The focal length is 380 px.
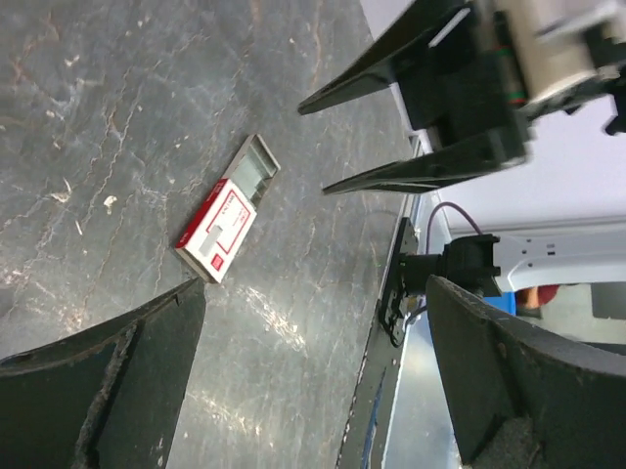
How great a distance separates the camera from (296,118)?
0.388 m

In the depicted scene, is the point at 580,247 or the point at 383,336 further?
the point at 383,336

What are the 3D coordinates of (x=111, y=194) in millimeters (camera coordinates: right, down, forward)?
(-118, -23, 217)

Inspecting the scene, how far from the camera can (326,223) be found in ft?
1.397

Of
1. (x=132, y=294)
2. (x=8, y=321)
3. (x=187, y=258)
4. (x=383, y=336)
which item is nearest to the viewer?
(x=8, y=321)

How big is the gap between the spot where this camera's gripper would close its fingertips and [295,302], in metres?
0.220

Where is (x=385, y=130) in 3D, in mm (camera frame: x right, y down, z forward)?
(106, -168, 611)

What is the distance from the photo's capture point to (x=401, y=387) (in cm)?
57.6

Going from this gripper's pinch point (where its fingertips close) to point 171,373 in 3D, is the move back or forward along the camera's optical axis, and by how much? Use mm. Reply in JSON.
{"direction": "back", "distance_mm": 33}

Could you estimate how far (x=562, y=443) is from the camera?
67 millimetres

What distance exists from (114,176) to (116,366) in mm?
165

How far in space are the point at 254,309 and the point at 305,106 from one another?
0.539 feet

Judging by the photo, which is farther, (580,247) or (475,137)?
(580,247)

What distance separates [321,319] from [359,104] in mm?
303

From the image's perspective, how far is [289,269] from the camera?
0.358 meters

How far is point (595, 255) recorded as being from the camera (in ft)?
1.427

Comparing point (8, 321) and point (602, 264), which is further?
point (602, 264)

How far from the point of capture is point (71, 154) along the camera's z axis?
0.655 feet

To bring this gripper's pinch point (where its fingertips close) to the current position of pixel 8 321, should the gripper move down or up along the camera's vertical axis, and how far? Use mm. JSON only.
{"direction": "down", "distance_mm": 20}

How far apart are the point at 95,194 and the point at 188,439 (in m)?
0.165

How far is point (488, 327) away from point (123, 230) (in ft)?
0.666

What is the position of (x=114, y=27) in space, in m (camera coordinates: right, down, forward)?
(-0.121, -0.123, 0.225)

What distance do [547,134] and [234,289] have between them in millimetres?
637

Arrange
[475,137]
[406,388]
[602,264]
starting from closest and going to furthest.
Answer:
[475,137] → [602,264] → [406,388]

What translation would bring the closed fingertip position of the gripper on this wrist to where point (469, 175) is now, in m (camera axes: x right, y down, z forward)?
(0.086, -0.053, 0.062)

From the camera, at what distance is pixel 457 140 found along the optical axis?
0.230 metres

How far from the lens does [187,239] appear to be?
24.9cm
